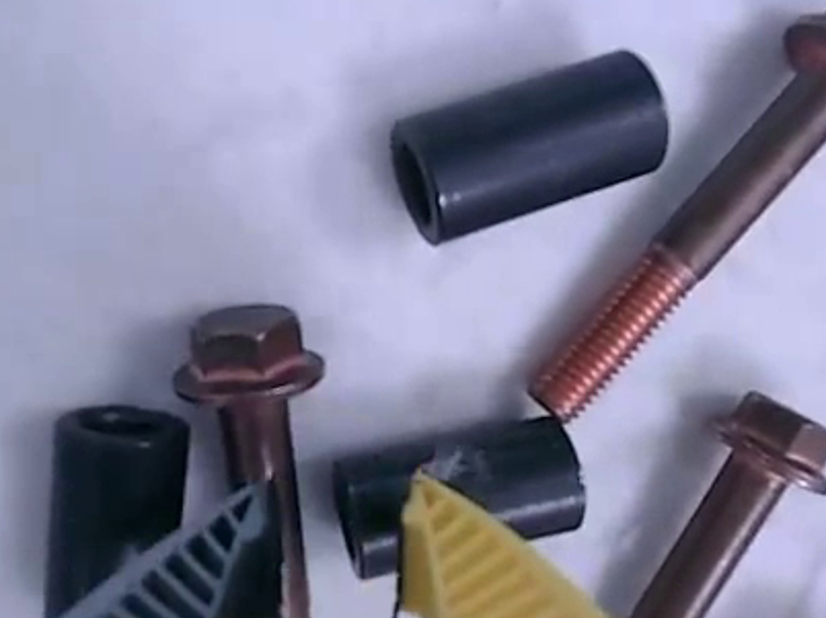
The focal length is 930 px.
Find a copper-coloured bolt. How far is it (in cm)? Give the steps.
Pixel: (783, 450)
Opposite edges: (632, 612), (807, 418)
Size in pixels = √((807 - 632)² + (612 - 418)²) = 261 px
True size ≈ 4.2 cm
Distance = focal length × true size / size in pixels = 930 × 4.2 / 261 = 15.0 cm
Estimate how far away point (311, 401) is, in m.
0.141
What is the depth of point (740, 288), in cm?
15.3
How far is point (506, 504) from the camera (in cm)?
13.3
